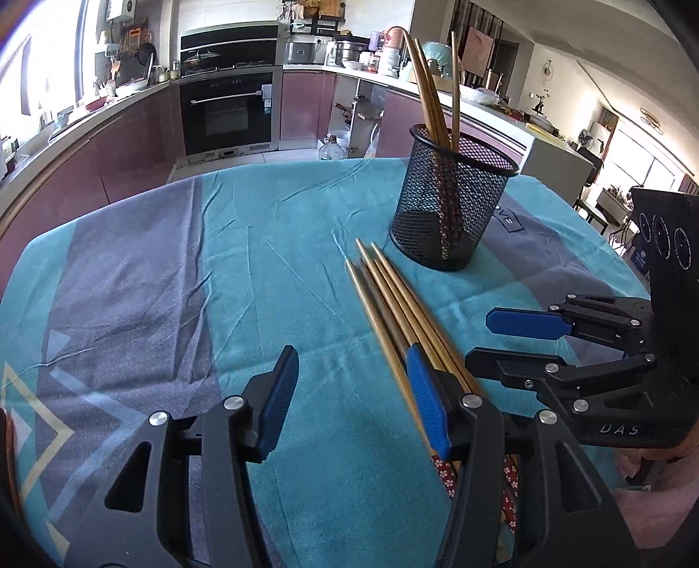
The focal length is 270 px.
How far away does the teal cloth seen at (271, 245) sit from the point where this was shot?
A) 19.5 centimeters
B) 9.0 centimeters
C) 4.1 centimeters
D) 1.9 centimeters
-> A
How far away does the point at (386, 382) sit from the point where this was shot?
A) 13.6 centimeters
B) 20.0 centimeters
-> A
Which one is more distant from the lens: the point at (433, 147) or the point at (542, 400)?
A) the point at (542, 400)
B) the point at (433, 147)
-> B
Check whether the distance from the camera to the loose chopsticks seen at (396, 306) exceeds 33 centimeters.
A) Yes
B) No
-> B
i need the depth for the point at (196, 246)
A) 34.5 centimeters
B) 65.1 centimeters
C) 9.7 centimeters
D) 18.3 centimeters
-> D
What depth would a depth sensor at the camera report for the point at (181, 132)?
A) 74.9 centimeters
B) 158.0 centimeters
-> B
